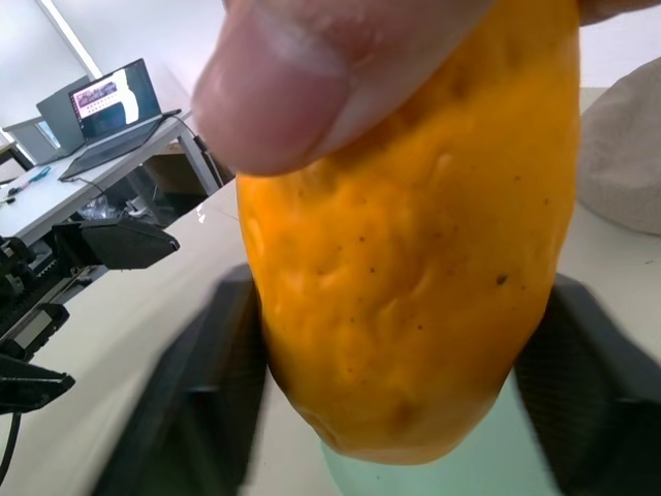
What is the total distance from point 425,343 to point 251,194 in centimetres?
3.4

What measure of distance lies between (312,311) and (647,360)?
50 mm

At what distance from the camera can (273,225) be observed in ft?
0.200

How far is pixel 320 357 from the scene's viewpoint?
2.49 inches

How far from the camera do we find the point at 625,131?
0.332 m

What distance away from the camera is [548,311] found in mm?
69

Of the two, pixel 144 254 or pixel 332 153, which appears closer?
pixel 332 153

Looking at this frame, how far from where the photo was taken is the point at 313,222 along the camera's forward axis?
58 mm

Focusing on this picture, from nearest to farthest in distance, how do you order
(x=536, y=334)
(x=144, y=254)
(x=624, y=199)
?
(x=536, y=334) < (x=144, y=254) < (x=624, y=199)

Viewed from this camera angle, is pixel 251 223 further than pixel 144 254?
No

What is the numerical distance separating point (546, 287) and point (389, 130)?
34 mm

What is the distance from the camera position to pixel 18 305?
0.188 m

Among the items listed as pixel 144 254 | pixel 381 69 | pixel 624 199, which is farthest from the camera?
pixel 624 199

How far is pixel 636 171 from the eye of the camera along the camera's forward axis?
0.993ft

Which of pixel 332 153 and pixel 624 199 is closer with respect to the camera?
pixel 332 153

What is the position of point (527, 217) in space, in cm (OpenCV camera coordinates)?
(2.8, -0.4, 5.6)

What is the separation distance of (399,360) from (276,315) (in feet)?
0.067

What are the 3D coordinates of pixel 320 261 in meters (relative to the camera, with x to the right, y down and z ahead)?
(-0.001, 0.002, 0.058)

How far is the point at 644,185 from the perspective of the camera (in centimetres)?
29.5

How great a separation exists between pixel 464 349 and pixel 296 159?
3.7cm

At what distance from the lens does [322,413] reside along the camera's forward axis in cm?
7.0

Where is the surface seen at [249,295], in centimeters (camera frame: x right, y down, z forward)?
(-1.4, 0.8, 7.3)
